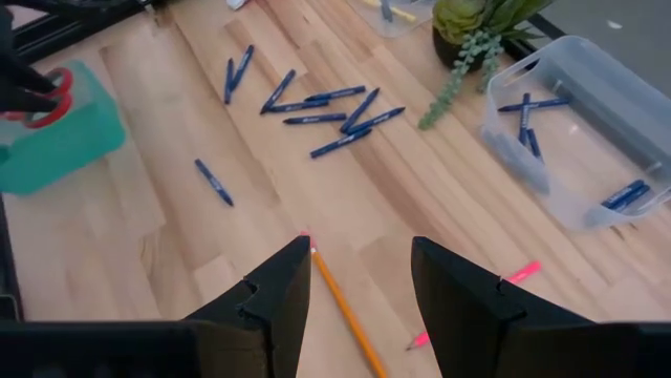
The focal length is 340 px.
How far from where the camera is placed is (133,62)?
0.56 m

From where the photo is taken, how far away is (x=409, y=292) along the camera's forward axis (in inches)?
14.61

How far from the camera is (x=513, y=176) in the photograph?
1.360ft

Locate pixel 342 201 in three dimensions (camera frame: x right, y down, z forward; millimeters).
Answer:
(12, 12, 422)

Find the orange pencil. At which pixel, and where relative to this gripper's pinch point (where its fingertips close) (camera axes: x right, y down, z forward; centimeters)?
(341, 305), offset (-0.1, 10.5, 26.0)

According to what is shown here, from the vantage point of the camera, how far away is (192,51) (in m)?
0.55

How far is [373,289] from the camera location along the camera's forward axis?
0.38m

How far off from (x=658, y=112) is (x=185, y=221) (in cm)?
55.6

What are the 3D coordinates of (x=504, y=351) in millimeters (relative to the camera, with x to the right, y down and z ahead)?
(31, 28, 60)

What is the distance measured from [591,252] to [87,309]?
57.8 cm

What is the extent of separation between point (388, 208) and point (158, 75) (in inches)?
16.62

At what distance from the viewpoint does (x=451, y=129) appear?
44.9 centimetres

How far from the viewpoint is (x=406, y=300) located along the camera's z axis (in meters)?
0.37

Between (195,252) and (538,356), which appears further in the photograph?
(195,252)

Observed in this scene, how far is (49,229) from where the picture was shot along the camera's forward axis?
1.472 ft

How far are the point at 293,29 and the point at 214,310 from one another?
1.864 feet

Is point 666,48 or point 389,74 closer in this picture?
point 389,74

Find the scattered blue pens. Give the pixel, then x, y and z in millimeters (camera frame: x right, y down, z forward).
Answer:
(314, 104), at (-27, -122, 482)

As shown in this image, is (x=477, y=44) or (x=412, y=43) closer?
(x=477, y=44)
